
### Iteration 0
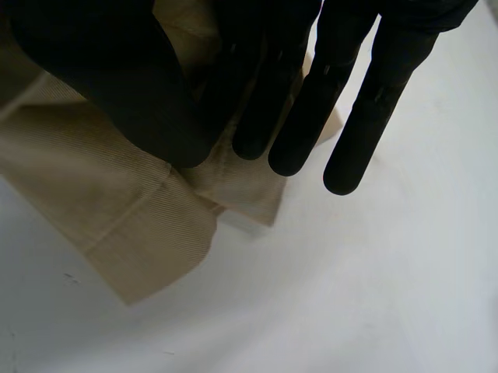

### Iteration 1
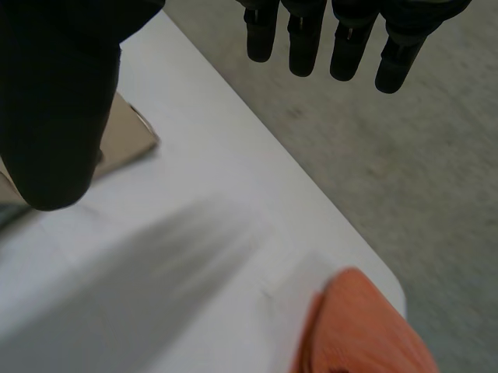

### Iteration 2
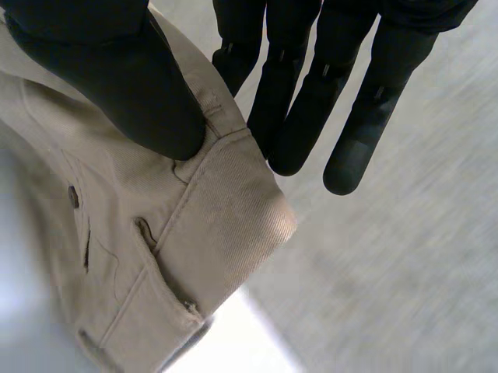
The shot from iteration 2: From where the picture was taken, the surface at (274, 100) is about 13.8cm away.
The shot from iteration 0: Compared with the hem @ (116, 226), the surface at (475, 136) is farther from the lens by 19.3cm.
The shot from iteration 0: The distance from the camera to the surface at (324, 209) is 24.5cm.
